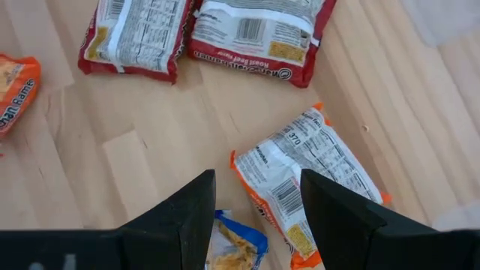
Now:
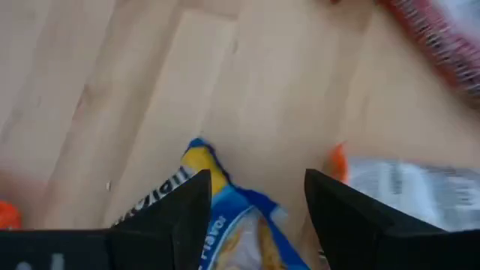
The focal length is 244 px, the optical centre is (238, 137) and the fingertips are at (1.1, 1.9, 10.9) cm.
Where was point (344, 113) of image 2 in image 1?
[224, 133]
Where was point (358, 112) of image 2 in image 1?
[230, 126]
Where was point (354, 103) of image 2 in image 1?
[225, 124]
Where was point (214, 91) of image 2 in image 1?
[152, 175]
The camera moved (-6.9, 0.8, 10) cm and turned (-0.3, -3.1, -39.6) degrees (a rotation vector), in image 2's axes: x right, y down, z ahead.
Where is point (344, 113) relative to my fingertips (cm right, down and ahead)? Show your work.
In image 1: (224, 133)
Lens distortion: small
With the camera's turn undone = (224, 133) rotated by (0.3, 3.1, 39.6) degrees = (242, 128)
Disparity in x = 242 - 344 = -102 px
Pixels from centre = 242 - 238 = 4 px
Depth = (focal length * move right - pixels from centre * move ahead) / disparity = (244 * (-6.9) - 4 * 10) / (-102) = (-1683.6 - 40) / (-102) = -1723.6 / (-102) = 16.9 cm
Right of the camera = (x - centre x) * depth / focal length = (344 - 238) * 16.9 / 244 = 7.3 cm
Down from the camera = (y - centre y) * depth / focal length = (113 - 137) * 16.9 / 244 = -1.7 cm
Offset = (right, down, depth) - fingertips = (7.3, -1.7, 16.9) - (1.1, 1.9, 10.9) = (6.2, -3.6, 6.0) cm
Is that point where the fingertips would close? no
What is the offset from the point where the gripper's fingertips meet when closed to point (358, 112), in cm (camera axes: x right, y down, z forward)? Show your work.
In image 1: (230, 126)
Lens distortion: small
With the camera's turn undone = (230, 126) rotated by (0.3, 3.1, 39.6) degrees = (251, 127)
Disparity in x = 251 - 358 = -107 px
Pixels from centre = 251 - 238 = 13 px
Depth = (focal length * move right - pixels from centre * move ahead) / disparity = (244 * (-6.9) - 13 * 10) / (-107) = (-1683.6 - 130) / (-107) = -1813.6 / (-107) = 16.9 cm
Right of the camera = (x - centre x) * depth / focal length = (358 - 238) * 16.9 / 244 = 8.3 cm
Down from the camera = (y - centre y) * depth / focal length = (112 - 137) * 16.9 / 244 = -1.7 cm
Offset = (right, down, depth) - fingertips = (8.3, -1.7, 16.9) - (1.1, 1.9, 10.9) = (7.2, -3.6, 6.0) cm
Is that point where the fingertips would close? no
